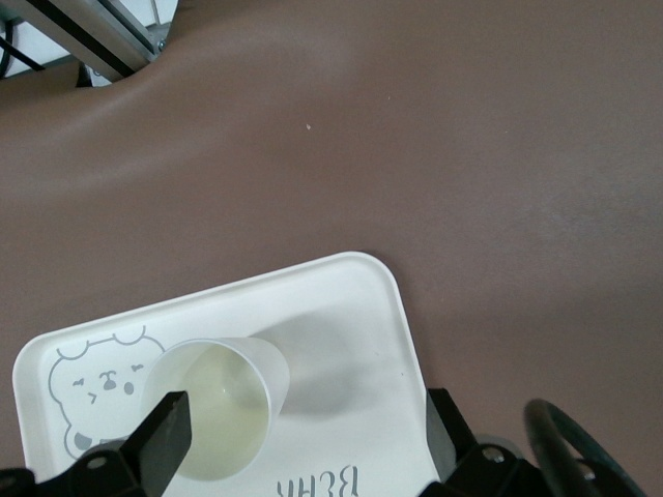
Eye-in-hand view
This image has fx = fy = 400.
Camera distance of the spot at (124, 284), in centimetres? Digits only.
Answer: 32.2
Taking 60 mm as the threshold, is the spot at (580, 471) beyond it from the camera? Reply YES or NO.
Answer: YES
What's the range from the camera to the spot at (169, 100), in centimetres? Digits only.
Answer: 32.7
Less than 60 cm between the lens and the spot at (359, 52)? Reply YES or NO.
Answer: YES
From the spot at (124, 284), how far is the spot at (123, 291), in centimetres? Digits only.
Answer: 0.6
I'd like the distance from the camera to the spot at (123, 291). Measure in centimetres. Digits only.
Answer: 32.2
